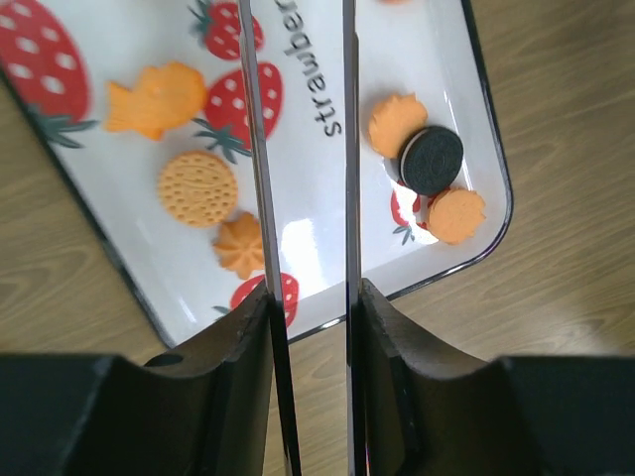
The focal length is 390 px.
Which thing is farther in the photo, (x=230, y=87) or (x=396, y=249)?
(x=396, y=249)

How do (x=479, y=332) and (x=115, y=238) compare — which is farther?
(x=479, y=332)

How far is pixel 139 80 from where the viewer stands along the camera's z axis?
0.719ft

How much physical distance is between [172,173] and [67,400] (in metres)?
0.22

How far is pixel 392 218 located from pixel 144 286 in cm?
17.6

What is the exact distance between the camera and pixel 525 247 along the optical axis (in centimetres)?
30.9

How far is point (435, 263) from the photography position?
28.5 cm

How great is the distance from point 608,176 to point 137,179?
348 mm

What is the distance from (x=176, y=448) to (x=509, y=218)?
0.28 meters

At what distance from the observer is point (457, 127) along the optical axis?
265 millimetres

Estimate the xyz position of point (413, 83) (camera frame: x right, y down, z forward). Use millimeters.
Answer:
(61, -104, 254)

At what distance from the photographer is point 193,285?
26.9cm

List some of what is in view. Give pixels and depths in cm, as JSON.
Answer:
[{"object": "round orange biscuit", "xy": [195, 186], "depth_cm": 24.0}]

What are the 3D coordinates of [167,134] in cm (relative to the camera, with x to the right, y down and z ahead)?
(-9.5, -6.6, 23.9)

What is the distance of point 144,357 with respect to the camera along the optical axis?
11.14 inches

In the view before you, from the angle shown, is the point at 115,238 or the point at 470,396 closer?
the point at 470,396

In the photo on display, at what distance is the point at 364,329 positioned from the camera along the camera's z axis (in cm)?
11.5

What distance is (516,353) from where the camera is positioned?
34.0 centimetres
